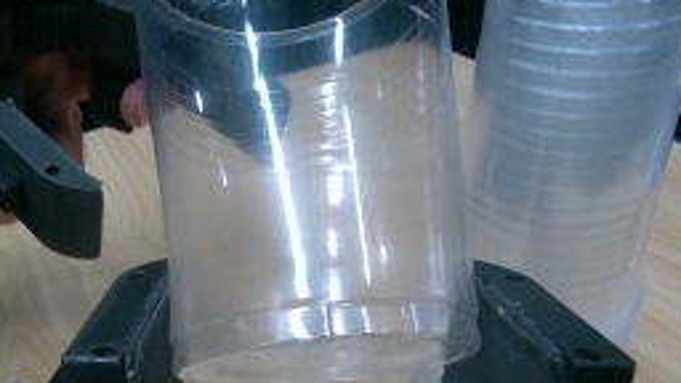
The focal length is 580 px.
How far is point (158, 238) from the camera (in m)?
0.399
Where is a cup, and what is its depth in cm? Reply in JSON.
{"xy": [296, 57], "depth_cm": 7.9}
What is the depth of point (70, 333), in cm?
33.1
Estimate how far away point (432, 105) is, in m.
0.083
